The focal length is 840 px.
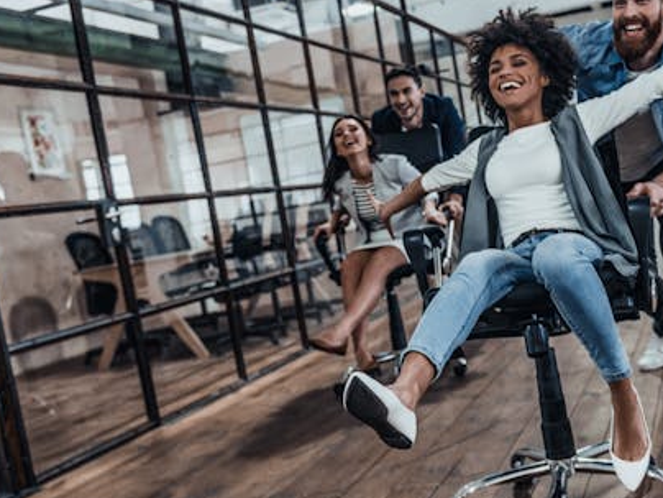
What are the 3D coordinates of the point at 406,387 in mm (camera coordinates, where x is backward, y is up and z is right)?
(-1650, -274, 149)

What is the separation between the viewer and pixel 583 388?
293 cm

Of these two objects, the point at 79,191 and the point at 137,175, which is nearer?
the point at 137,175

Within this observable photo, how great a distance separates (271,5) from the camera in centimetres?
765

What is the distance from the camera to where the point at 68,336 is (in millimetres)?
3155

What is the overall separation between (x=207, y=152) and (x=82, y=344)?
1250 mm

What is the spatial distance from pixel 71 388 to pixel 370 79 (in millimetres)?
3121

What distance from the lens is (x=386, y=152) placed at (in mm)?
3761

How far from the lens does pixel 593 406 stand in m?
2.69

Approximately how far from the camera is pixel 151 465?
117 inches

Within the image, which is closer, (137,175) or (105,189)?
(105,189)

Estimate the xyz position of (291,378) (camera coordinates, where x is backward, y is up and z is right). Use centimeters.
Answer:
(-411, -63, -19)

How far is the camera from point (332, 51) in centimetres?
563

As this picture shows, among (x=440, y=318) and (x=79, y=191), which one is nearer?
(x=440, y=318)

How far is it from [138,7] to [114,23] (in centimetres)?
18

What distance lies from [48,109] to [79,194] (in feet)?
2.65

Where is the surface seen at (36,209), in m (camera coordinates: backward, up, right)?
(-3.17, 0.14, -1.04)

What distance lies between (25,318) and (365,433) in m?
3.43

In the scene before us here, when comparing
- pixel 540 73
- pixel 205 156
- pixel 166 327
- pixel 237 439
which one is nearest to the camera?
pixel 540 73

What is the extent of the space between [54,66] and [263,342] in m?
2.21

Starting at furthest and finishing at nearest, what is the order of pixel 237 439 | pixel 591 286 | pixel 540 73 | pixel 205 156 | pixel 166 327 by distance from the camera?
pixel 166 327, pixel 205 156, pixel 237 439, pixel 540 73, pixel 591 286

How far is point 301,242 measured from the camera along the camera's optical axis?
6.06 metres

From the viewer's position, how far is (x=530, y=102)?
78.7 inches
